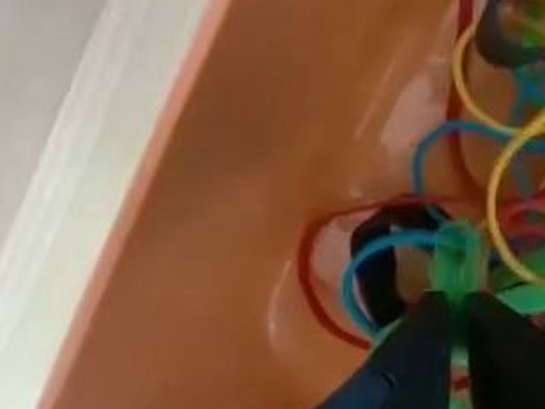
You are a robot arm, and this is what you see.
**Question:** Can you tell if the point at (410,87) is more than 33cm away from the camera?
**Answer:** No.

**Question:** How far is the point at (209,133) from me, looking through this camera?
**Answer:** About 9.6cm.

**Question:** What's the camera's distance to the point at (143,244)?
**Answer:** About 9.8cm.

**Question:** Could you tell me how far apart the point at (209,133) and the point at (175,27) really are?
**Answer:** About 8.3cm.

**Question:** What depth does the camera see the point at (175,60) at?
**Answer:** About 17.0cm.

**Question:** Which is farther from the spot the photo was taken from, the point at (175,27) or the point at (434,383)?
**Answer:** The point at (175,27).

